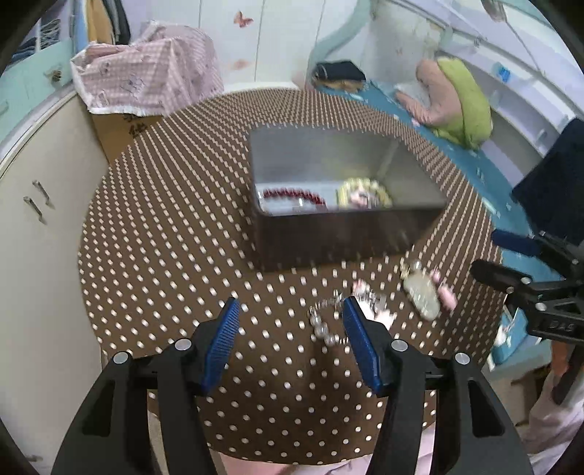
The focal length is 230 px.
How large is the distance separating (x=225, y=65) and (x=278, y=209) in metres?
1.59

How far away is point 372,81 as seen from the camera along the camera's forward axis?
4.757 feet

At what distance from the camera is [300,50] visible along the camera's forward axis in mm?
1172

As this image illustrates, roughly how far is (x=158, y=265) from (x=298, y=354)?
0.429 feet

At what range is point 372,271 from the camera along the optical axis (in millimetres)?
185

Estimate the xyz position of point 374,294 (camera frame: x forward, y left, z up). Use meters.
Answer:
(0.172, -0.066, -0.040)

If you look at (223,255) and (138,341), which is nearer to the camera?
(138,341)

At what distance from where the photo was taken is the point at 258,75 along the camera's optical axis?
1288 millimetres

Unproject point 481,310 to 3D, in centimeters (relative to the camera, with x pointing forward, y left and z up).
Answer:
(17.1, -20.2, -7.0)

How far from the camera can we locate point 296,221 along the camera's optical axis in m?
0.13

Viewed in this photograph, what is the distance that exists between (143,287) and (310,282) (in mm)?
136

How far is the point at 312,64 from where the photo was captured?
1.26 metres

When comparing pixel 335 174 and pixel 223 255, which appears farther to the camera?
pixel 335 174

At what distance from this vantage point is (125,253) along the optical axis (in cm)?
16.5

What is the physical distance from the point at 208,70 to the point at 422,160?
1.25m

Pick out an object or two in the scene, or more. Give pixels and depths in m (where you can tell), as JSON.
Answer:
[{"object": "open metal tin", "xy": [328, 234], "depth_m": 0.144}, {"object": "brown polka-dot tablecloth", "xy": [175, 255], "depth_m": 0.174}, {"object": "pale yellow bead bracelet", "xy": [365, 193]}, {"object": "dark red bead bracelet", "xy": [292, 195]}]

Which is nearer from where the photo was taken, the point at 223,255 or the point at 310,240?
the point at 310,240

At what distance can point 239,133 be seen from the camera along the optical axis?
0.920ft
